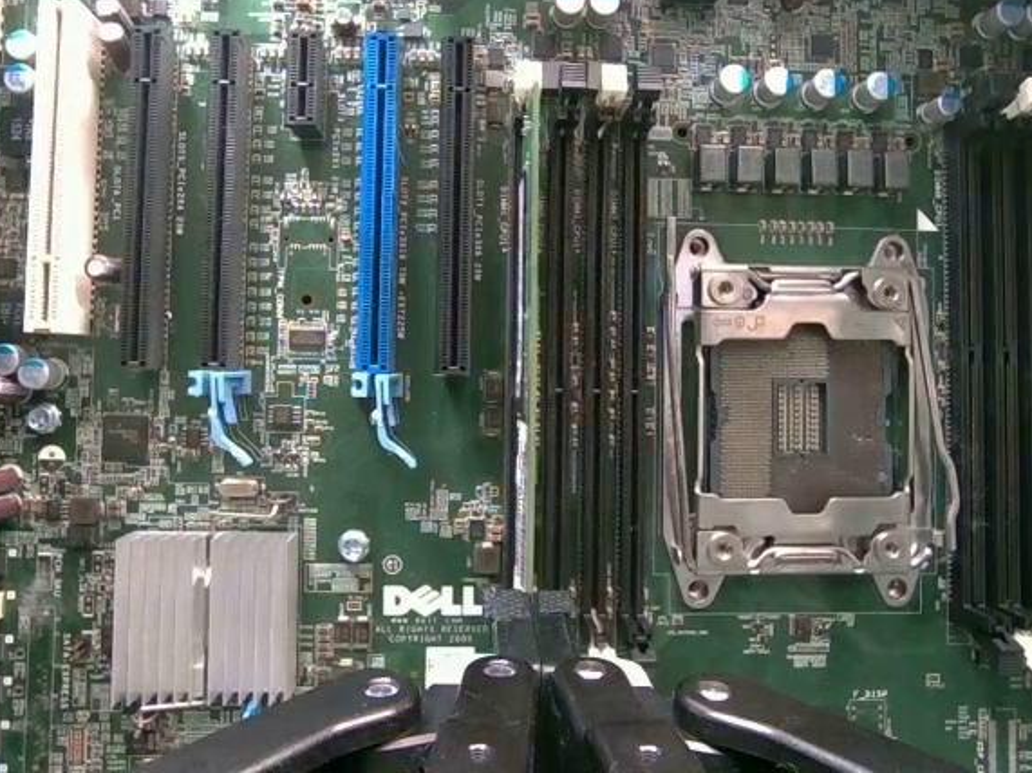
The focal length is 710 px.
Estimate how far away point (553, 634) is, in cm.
12.2
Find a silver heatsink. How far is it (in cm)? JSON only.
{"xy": [205, 600], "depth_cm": 18.2}
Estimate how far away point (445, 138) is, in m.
0.191
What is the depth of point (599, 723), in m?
0.084
